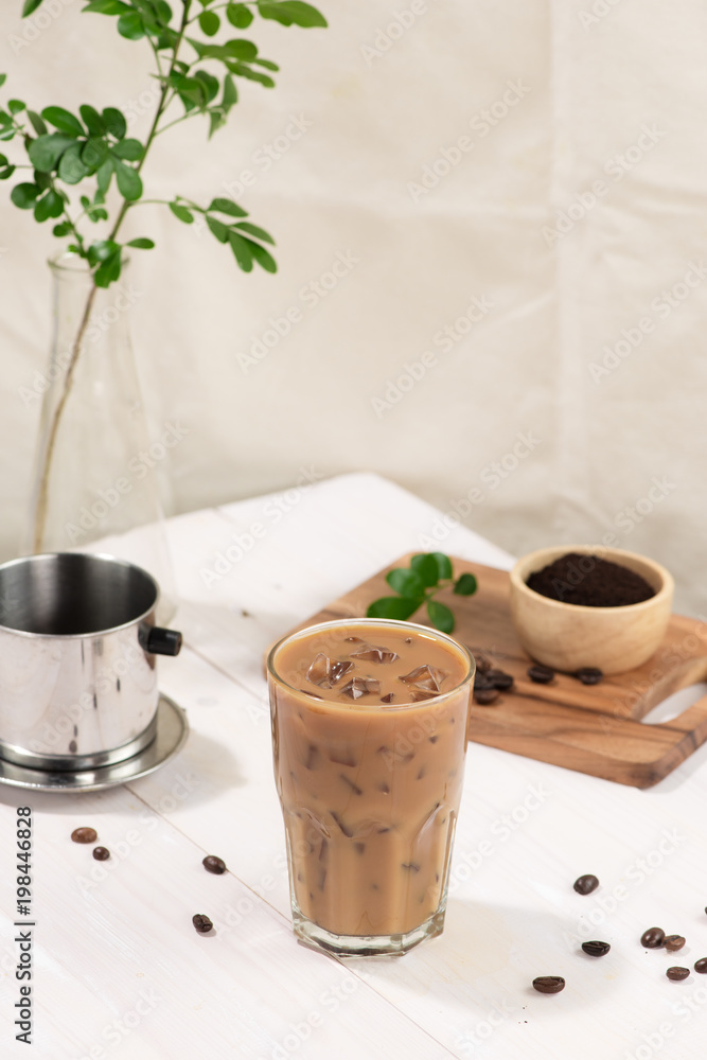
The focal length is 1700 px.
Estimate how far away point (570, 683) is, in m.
0.993
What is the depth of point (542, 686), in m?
0.990
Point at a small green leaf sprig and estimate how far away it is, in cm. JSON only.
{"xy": [423, 590], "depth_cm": 105.9}
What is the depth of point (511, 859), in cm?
85.6
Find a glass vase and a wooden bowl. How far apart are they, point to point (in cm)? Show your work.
Glass vase: pixel (99, 436), depth ≈ 100.9 cm
Wooden bowl: pixel (589, 625), depth ≈ 98.3 cm
Difference in the image plane ≈ 30.8 cm
Depth difference = 100.9 − 98.3 = 2.6 cm
Total distance = √(difference in the image plane² + depth difference²) = √(30.8² + 2.6²) = 30.9 cm
